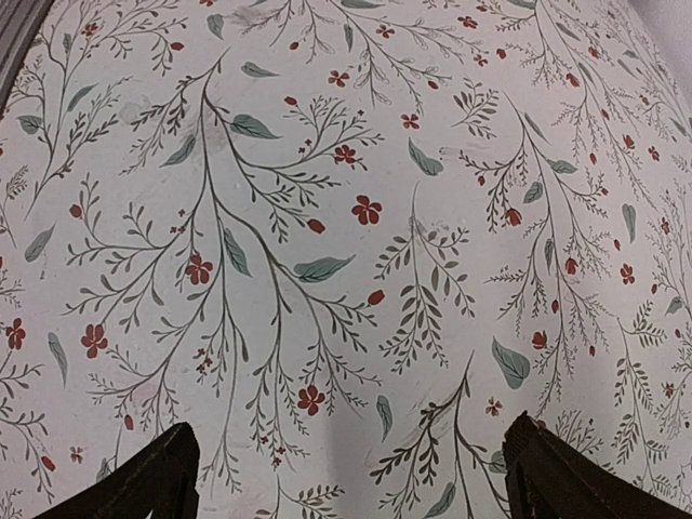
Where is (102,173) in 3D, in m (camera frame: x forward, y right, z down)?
(0.186, -0.149, -0.051)

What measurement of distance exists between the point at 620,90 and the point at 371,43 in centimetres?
25.2

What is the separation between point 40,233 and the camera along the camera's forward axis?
172 millimetres

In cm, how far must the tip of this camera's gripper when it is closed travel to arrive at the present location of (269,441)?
9.4

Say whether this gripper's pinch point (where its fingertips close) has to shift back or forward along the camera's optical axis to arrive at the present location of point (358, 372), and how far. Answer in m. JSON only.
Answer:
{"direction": "forward", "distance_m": 0.088}

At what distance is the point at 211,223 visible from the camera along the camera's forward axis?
0.619ft

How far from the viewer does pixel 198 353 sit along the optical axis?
17.3 cm

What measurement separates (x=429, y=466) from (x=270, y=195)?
0.17 metres

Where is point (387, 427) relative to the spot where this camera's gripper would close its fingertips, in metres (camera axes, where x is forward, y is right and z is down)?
(0.083, 0.019, 0.036)

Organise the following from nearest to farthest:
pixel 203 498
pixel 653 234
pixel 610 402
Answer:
pixel 203 498 < pixel 610 402 < pixel 653 234

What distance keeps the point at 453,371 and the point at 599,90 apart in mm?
285

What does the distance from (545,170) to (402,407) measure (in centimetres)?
18.1

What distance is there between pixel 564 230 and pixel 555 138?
0.238 feet

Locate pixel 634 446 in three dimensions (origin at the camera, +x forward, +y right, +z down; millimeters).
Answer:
(189, 211, 139)

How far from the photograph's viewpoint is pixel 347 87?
8.63 inches

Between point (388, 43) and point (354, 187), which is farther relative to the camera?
point (388, 43)

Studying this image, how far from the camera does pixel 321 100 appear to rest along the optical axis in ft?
0.70

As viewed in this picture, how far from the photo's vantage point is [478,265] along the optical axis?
203 mm

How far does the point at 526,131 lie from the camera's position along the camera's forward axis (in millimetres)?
231

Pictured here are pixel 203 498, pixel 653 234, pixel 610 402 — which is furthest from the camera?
pixel 653 234

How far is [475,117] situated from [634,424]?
0.824ft

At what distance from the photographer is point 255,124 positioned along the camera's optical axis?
205 mm

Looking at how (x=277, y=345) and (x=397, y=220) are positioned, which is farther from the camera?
(x=397, y=220)

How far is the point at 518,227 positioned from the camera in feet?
0.70

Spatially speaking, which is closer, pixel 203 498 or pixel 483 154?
pixel 203 498

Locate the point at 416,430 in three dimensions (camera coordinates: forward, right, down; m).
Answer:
(0.178, 0.037, 0.091)

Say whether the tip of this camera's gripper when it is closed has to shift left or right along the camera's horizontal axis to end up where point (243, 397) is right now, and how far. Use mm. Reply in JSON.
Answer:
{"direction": "left", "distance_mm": 53}
